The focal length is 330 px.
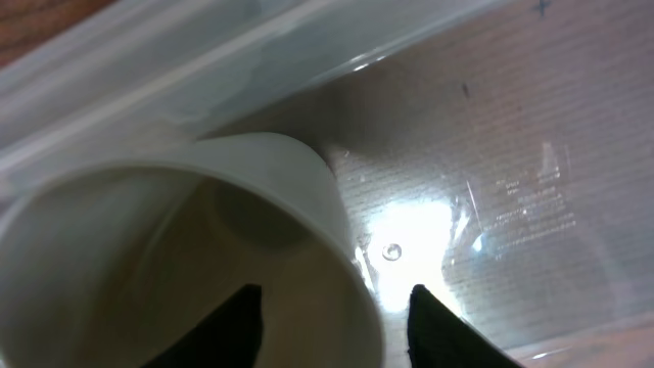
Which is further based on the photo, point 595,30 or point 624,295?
point 624,295

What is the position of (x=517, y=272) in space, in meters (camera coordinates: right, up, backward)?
(0.087, -0.040, -0.152)

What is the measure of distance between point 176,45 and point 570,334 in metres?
0.222

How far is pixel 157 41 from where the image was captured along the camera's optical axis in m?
0.129

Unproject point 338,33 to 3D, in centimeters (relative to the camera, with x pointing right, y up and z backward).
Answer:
(0.3, 5.7, -12.5)

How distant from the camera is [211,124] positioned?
0.137 metres

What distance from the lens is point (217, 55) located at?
0.423 feet

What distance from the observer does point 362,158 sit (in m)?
0.139

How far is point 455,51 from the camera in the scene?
12.5 cm

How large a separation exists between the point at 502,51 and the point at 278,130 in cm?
9.1

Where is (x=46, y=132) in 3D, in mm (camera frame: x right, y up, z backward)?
(-122, 23, -142)

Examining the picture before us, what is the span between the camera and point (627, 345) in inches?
6.36

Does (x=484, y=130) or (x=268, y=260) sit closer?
(x=484, y=130)

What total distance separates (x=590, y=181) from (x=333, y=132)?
0.360 feet

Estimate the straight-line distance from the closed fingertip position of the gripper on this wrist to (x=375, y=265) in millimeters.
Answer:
63

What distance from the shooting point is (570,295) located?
0.155 m

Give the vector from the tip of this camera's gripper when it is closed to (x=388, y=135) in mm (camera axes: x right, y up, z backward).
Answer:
(25, 54, -40)

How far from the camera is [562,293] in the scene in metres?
0.155

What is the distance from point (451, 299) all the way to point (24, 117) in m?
0.206

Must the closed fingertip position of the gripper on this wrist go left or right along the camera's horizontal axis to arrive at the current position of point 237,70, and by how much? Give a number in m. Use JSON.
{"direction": "left", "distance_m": 0.035}

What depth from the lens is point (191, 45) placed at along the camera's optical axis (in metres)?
0.128

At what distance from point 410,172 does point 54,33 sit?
0.152 metres

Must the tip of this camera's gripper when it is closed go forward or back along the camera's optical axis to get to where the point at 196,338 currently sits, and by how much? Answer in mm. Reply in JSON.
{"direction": "back", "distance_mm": 32}

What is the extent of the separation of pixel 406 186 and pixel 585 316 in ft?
0.364
